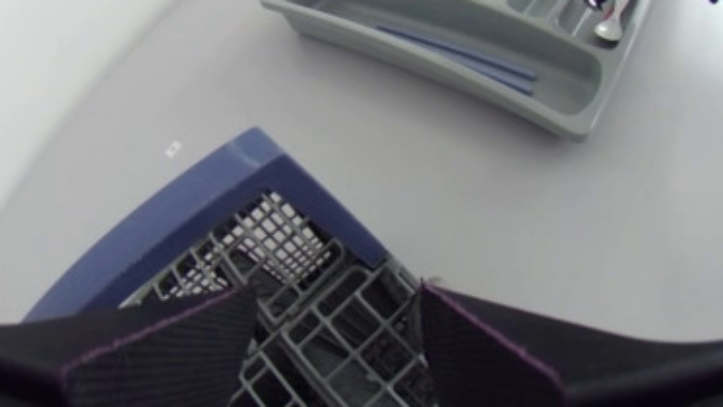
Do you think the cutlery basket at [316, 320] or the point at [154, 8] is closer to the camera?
The cutlery basket at [316, 320].
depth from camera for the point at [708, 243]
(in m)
0.245 metres.
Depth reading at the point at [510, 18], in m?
0.339 metres.
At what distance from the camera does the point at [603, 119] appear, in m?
0.317 metres.
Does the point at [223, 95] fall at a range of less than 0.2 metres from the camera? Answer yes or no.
No.
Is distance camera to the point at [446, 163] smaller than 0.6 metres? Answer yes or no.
Yes.
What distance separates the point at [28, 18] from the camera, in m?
0.443 metres.
